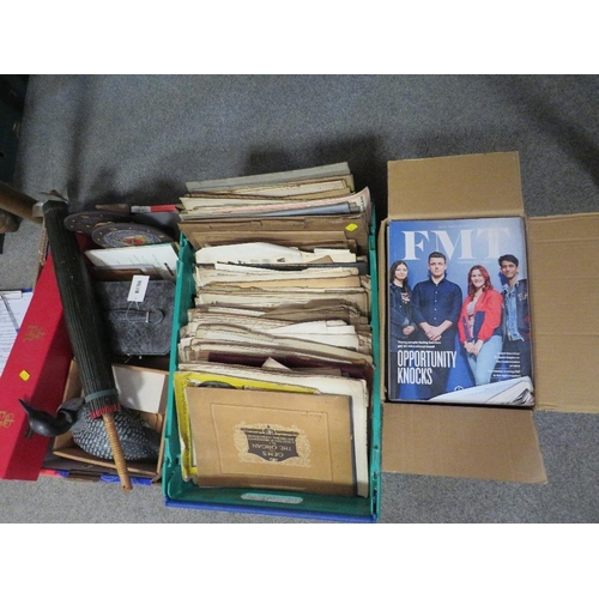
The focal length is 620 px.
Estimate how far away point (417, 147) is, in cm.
141.5
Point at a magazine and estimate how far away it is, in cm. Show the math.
Position in the image: (459, 313)
Edge pixels: (452, 219), (464, 401)
Size in pixels = sqrt((464 - 452)**2 + (401 - 219)**2) = 182 px
Physical size ~ 29.6 cm
Distance from the camera = focal length * physical size / size in pixels = 620 * 29.6 / 182 = 100.8 cm
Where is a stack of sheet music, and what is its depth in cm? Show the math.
Position in the image: (277, 333)
Edge pixels: (274, 486), (279, 173)
Size in pixels = sqrt((279 - 274)**2 + (486 - 173)**2) = 313 px
Physical size ~ 54.0 cm
Distance from the camera = focal length * physical size / size in pixels = 620 * 54.0 / 313 = 107.0 cm
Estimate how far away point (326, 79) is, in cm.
149.3
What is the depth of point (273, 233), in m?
1.084
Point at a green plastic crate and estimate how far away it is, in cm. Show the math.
Position in the image: (267, 497)
Edge pixels: (181, 236), (318, 519)
Size in pixels = sqrt((318 - 181)**2 + (519 - 236)**2) = 314 px
Physical size ~ 53.7 cm
Distance from the camera = focal length * physical size / size in pixels = 620 * 53.7 / 314 = 106.0 cm
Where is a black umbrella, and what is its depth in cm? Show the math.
Position in the image: (84, 328)
Edge pixels: (50, 199), (127, 489)
Size in pixels = sqrt((127 - 50)**2 + (489 - 199)**2) = 300 px
Physical size ~ 57.6 cm
Distance from the camera = focal length * physical size / size in pixels = 620 * 57.6 / 300 = 119.0 cm
